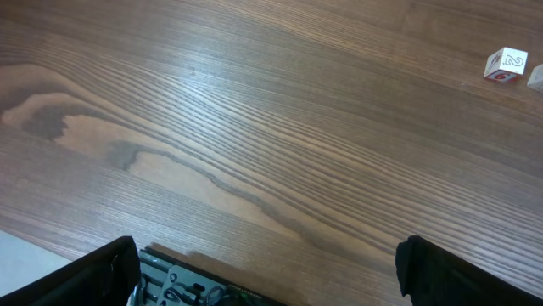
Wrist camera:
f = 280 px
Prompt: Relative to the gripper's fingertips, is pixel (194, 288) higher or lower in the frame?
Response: lower

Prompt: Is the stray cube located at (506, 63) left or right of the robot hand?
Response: right

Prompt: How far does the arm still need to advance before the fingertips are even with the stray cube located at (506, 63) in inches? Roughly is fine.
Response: 11 in

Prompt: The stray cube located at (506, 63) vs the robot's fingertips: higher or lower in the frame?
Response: higher

